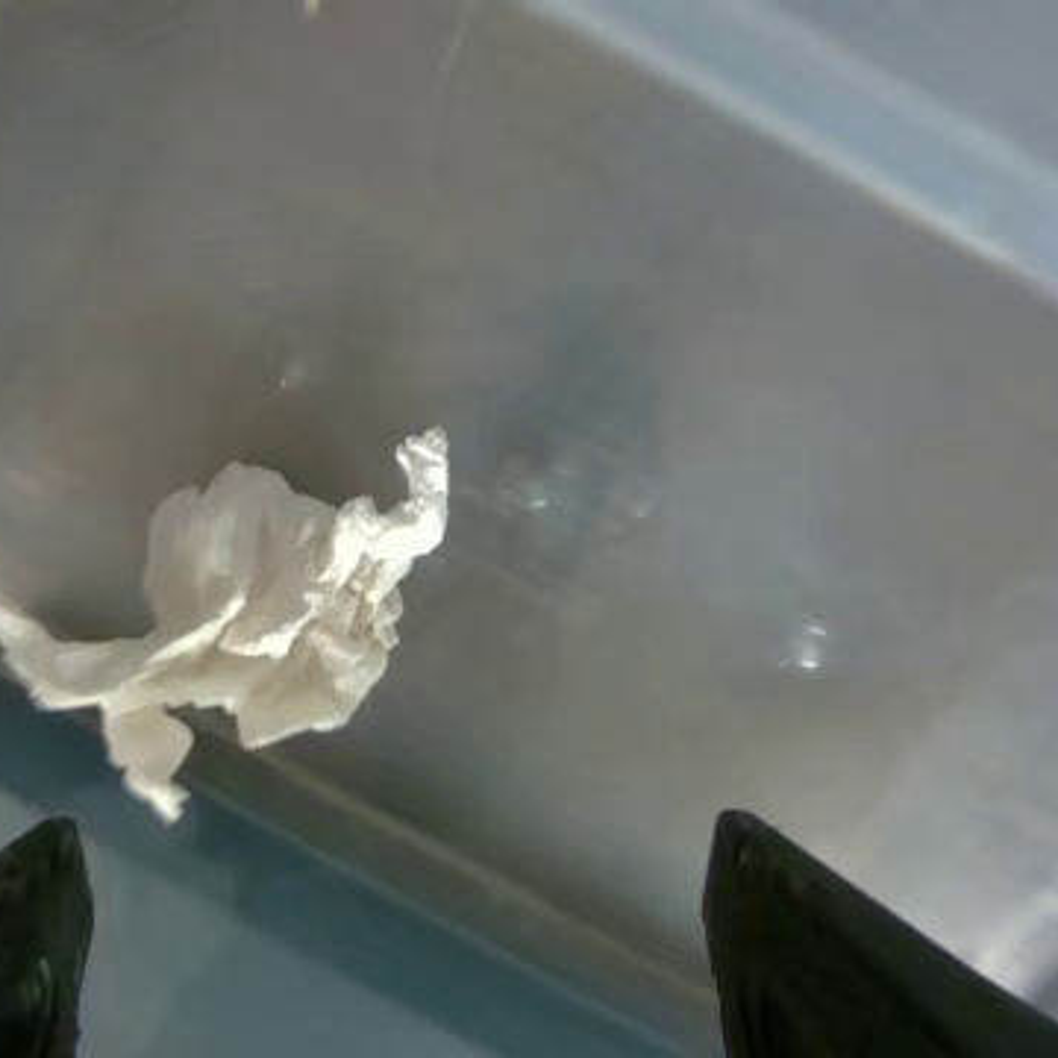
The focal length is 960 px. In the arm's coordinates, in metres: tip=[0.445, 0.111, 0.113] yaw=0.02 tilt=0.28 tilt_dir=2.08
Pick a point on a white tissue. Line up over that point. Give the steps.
White tissue: pixel (274, 571)
Spot straight below the gripper: (470, 578)
Gap right in the picture ≈ -0.034 m
Gap up in the picture ≈ 0.009 m
Picture right, in the arm's axes = (cos(yaw), sin(yaw)) = (cos(0.02), sin(0.02)) = (1.000, 0.020)
Picture up, in the arm's axes = (-sin(yaw), cos(yaw)) = (-0.020, 1.000)
Move = gap right × picture right + gap up × picture up = -0.034 × (1.000, 0.020) + 0.009 × (-0.020, 1.000) = (-0.034, 0.008) m
New position = tip + move = (0.445, 0.111) + (-0.034, 0.008) = (0.411, 0.119) m
Length of the move = √((-0.034)² + 0.008²) = 0.035 m
Lined up before moving (within 0.02 m)? 0.035 ≥ 0.02, so no
